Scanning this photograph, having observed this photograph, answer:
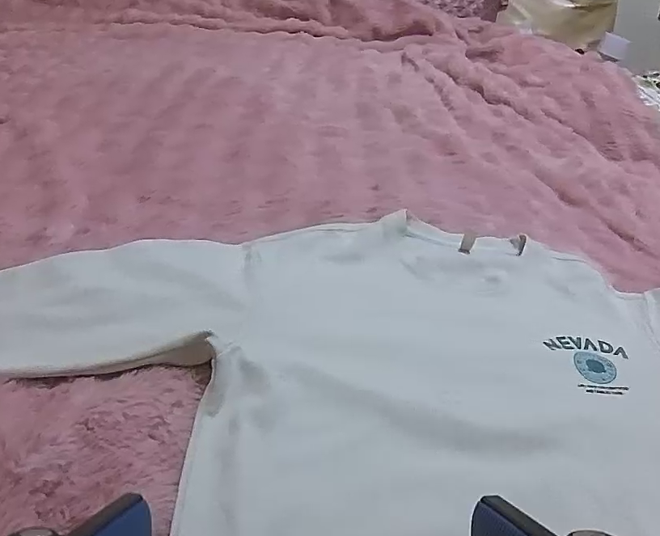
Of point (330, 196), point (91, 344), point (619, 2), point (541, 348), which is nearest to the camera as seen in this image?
point (91, 344)

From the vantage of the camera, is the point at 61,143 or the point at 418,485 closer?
the point at 418,485

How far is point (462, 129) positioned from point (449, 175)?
0.27 meters

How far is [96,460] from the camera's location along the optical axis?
1.286ft

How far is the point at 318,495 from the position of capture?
408mm

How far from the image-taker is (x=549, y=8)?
2084mm

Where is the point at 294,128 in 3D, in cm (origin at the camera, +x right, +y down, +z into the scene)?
(-5.7, -22.8, 97.3)

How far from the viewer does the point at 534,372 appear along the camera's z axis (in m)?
0.55

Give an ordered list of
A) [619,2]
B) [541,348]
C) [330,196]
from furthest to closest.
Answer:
[619,2], [330,196], [541,348]

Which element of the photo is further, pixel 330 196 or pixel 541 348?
pixel 330 196

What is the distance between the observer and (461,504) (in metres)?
0.41

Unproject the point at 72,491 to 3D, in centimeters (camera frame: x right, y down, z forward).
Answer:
(-17.5, 14.7, 36.7)

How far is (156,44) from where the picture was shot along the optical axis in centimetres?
133.9

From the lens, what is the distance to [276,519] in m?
0.39

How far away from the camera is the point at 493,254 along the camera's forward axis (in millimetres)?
724

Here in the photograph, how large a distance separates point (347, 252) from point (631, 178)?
74.5cm

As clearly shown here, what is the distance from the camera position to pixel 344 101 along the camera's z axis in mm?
1153

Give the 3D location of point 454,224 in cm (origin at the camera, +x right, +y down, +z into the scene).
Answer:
(16.0, -5.8, 77.7)

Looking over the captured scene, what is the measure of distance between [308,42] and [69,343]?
4.148 ft

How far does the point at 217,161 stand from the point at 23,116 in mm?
374

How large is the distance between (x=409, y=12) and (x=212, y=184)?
119.8cm

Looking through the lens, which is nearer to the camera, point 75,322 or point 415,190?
point 75,322

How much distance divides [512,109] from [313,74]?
44.4 centimetres
